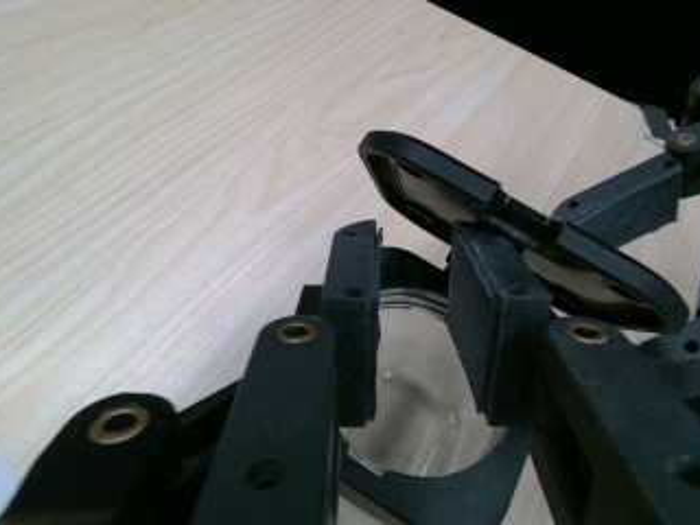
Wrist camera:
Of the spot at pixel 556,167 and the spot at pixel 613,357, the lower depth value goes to the spot at pixel 613,357.
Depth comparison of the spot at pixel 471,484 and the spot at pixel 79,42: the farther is the spot at pixel 79,42.
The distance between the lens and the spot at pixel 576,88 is 40 cm.
